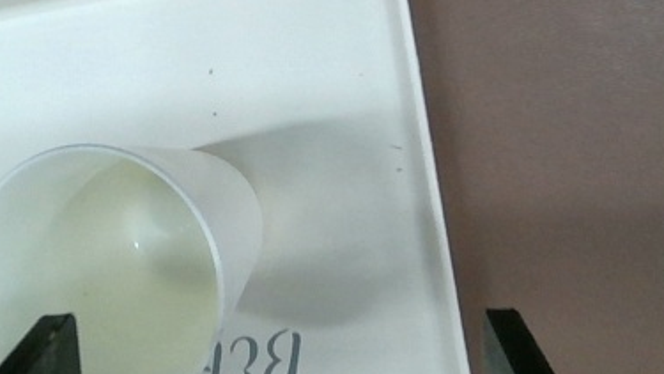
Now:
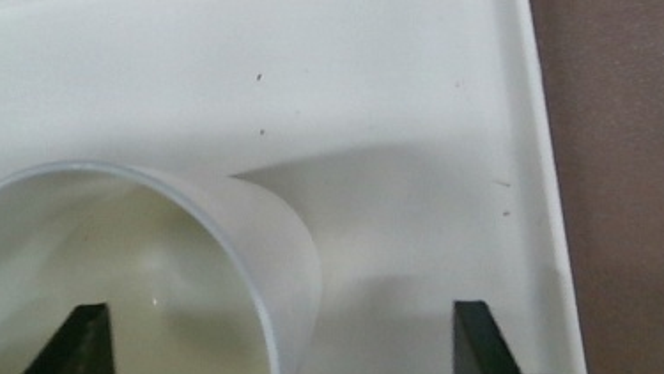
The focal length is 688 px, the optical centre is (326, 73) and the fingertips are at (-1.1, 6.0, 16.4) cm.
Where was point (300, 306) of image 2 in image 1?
[246, 246]
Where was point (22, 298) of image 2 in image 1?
[40, 250]
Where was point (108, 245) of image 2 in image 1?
[100, 203]
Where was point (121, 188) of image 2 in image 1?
[109, 161]
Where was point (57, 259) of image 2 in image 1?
[63, 218]
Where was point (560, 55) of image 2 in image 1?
[438, 49]
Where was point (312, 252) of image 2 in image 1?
[255, 204]
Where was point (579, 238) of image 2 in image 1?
[452, 185]
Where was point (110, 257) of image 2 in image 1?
[102, 213]
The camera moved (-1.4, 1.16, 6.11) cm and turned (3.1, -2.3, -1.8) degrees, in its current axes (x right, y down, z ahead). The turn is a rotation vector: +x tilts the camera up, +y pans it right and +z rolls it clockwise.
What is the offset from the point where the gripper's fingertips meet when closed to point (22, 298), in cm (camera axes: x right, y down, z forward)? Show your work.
Match in image 1: (40, 250)
Lens distortion: small
With the camera's turn undone = (40, 250) rotated by (-3.1, 2.3, 1.8) degrees = (62, 278)
Shift in x = 62 − 22 = 40 px
Pixels from centre = 62 − 326 = -264 px
Depth = (focal length × move right − pixels from centre × move ahead) ÷ shift = (688 × (-1.4) − (-264) × 6.11) ÷ 40 = (-963.2 − (-1613.04)) ÷ 40 = 649.84 ÷ 40 = 16.2 cm
Right of the camera = (x − centre x) × depth ÷ focal length = (22 − 326) × 16.2 ÷ 688 = -7.2 cm
Down from the camera = (y − centre y) × depth ÷ focal length = (298 − 73) × 16.2 ÷ 688 = 5.3 cm
From the fingertips = (right, down, depth) − fingertips = (-7.2, 5.3, 16.2) − (-1.1, 6.0, 16.4) = (-6.1, -0.7, -0.2) cm
Between the fingers? no
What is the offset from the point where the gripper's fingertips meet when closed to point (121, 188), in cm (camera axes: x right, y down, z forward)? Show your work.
Match in image 1: (109, 161)
Lens distortion: small, but the parallax is too slight for a reliable depth
Depth by eye ≈ 18.7 cm
Right of the camera = (x − centre x) × depth ÷ focal length = (121 − 326) × 18.7 ÷ 688 = -5.6 cm
Down from the camera = (y − centre y) × depth ÷ focal length = (188 − 73) × 18.7 ÷ 688 = 3.1 cm
From the fingertips = (right, down, depth) − fingertips = (-5.6, 3.1, 18.7) − (-1.1, 6.0, 16.4) = (-4.5, -2.9, 2.3) cm
Between the fingers? no
